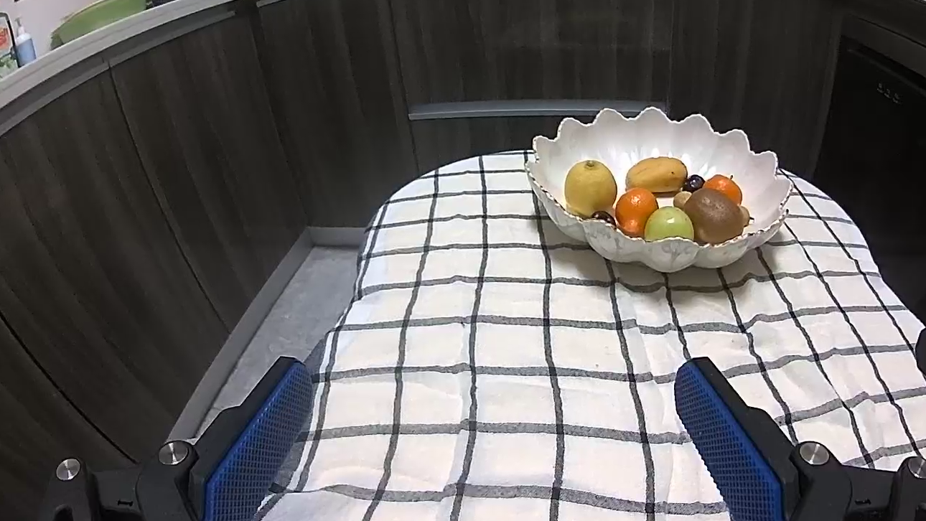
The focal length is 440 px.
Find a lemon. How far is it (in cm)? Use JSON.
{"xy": [591, 189], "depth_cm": 42.8}
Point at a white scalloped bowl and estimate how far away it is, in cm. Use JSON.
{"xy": [619, 141], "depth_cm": 54.5}
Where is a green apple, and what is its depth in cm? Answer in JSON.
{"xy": [667, 222], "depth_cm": 38.5}
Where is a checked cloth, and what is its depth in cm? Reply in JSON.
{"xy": [492, 496], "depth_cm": 23.8}
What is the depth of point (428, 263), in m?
0.437
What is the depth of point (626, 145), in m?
0.545
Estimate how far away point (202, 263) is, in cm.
81.0
